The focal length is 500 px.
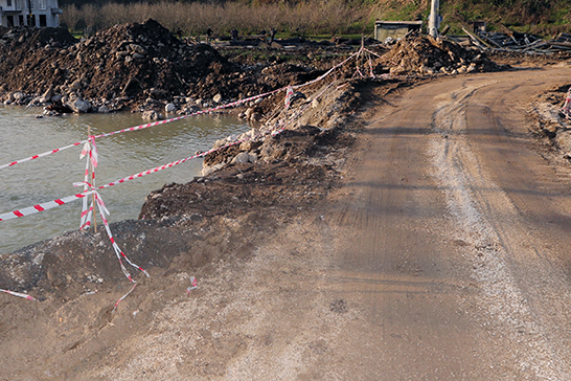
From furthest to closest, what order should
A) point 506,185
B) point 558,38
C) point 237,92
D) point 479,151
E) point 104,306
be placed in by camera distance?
point 558,38 > point 237,92 > point 479,151 > point 506,185 > point 104,306

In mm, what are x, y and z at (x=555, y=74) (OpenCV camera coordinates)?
(10282, -4609, 21001)

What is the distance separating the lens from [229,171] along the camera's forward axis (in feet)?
31.5

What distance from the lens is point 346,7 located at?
53.9 metres

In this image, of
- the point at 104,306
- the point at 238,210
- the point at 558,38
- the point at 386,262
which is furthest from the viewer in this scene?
the point at 558,38

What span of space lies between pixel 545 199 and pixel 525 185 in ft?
2.09

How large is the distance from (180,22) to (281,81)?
23150 millimetres

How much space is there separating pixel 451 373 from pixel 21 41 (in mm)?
31949

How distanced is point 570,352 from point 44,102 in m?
24.3

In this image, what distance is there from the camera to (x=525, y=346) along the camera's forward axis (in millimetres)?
4887

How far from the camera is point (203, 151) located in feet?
50.9

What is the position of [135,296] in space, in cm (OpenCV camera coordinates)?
(-154, 107, 510)

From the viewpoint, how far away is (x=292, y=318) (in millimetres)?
5009

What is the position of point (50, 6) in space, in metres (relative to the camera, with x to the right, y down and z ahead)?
(-28.17, -21.94, 54.75)

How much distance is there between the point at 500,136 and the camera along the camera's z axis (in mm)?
12175

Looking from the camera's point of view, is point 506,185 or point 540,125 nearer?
point 506,185

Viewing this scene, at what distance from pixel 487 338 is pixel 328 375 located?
1.56 metres

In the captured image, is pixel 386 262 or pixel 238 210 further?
pixel 238 210

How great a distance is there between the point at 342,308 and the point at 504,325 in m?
1.43

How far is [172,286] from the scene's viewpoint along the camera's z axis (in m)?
5.36

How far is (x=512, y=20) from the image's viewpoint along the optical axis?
49569mm

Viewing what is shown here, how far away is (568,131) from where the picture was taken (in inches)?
482
